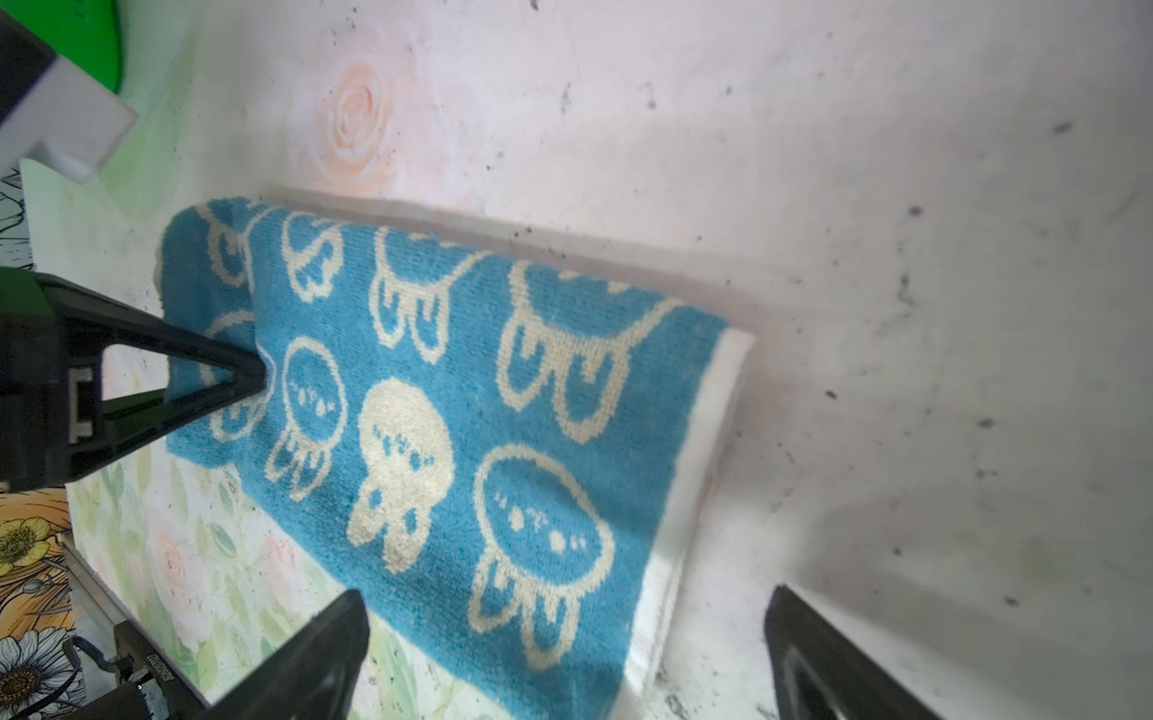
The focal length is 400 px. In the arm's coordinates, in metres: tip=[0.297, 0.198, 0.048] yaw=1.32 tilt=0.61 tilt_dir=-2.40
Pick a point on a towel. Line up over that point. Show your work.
Towel: at (474, 438)
Going straight down, the gripper lands at: (599, 564)
Gap right in the image ≈ -0.044 m
Gap up in the image ≈ 0.028 m
Image right, in the arm's axes = (cos(yaw), sin(yaw)) = (cos(1.32), sin(1.32)) = (0.248, 0.969)
Image up, in the arm's axes = (-sin(yaw), cos(yaw)) = (-0.969, 0.248)
Move = gap right * image right + gap up * image up = -0.044 * (0.248, 0.969) + 0.028 * (-0.969, 0.248) = (-0.038, -0.036) m
Target = tip + move = (0.297, 0.198) + (-0.038, -0.036) = (0.259, 0.162) m
Length of the move = sqrt((-0.038)^2 + (-0.036)^2) = 0.052 m
Lined up before the move (within 0.02 m)? 0.052 >= 0.02, so no
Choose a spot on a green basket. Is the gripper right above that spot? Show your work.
Green basket: at (86, 46)
Going straight down, the gripper lands at: (599, 564)
Gap right in the image ≈ -0.340 m
Gap up in the image ≈ 0.218 m
Image right, in the arm's axes = (cos(yaw), sin(yaw)) = (cos(1.32), sin(1.32)) = (0.248, 0.969)
Image up, in the arm's axes = (-sin(yaw), cos(yaw)) = (-0.969, 0.248)
Move = gap right * image right + gap up * image up = -0.340 * (0.248, 0.969) + 0.218 * (-0.969, 0.248) = (-0.296, -0.275) m
Target = tip + move = (0.297, 0.198) + (-0.296, -0.275) = (0.001, -0.077) m
Length of the move = sqrt((-0.296)^2 + (-0.275)^2) = 0.404 m
Lined up (within 0.02 m)? 0.404 >= 0.02, so no
